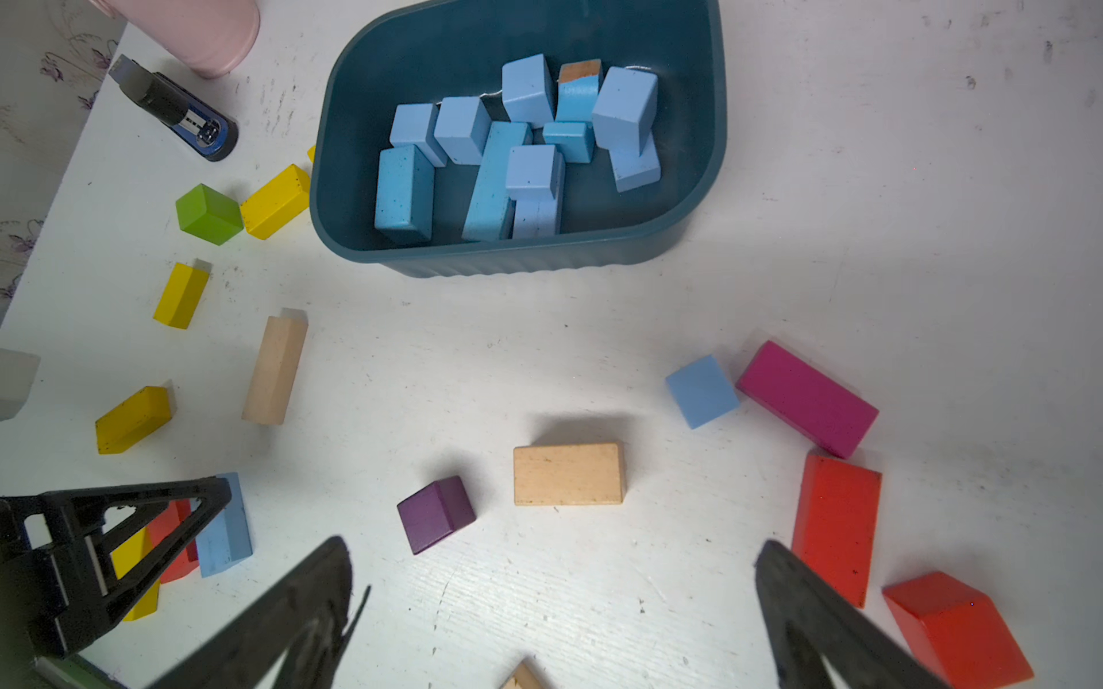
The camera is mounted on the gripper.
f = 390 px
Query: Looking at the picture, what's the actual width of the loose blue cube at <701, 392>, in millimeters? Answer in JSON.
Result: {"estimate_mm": 30}
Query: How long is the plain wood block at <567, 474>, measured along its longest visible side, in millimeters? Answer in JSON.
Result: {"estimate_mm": 61}
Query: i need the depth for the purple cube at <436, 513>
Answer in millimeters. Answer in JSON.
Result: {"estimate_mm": 222}
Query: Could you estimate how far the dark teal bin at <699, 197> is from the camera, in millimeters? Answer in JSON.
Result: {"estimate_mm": 184}
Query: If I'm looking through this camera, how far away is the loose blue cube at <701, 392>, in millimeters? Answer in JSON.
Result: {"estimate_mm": 216}
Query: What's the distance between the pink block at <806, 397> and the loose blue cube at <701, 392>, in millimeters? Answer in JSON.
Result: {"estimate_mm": 52}
